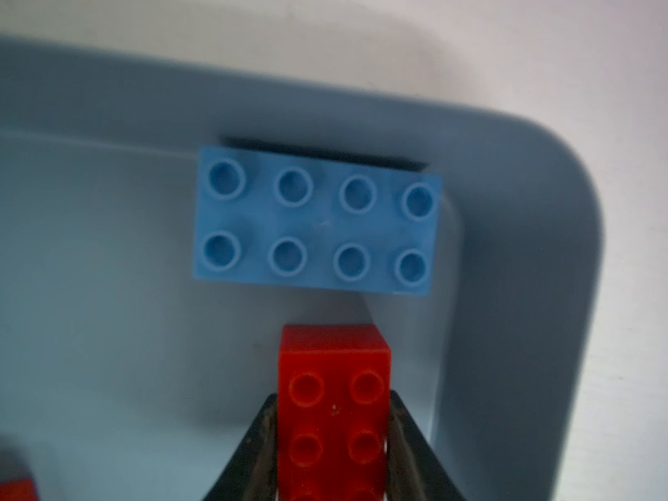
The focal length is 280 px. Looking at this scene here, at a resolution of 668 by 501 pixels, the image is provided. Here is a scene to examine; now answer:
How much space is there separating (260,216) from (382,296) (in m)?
0.050

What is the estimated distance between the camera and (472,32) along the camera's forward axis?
9.3cm

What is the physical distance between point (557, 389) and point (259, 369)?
8.6 cm

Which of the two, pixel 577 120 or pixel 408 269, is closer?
pixel 408 269

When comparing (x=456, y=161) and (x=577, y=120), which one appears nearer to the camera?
(x=456, y=161)

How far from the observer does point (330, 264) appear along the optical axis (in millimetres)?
75

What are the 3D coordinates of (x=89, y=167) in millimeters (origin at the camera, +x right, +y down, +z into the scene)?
(-74, -23, 84)

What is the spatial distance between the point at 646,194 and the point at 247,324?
15.7cm

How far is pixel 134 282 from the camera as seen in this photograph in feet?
0.295

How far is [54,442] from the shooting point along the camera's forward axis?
0.310 ft

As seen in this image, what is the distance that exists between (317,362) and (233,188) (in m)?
0.049

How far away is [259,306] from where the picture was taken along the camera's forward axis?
9.5 cm

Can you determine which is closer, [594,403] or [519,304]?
[519,304]

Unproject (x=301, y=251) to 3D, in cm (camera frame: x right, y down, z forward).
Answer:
(-0.8, 0.0, 7.2)

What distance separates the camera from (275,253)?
2.84 inches

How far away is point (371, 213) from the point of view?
0.074m

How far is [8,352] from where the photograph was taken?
8.9 centimetres
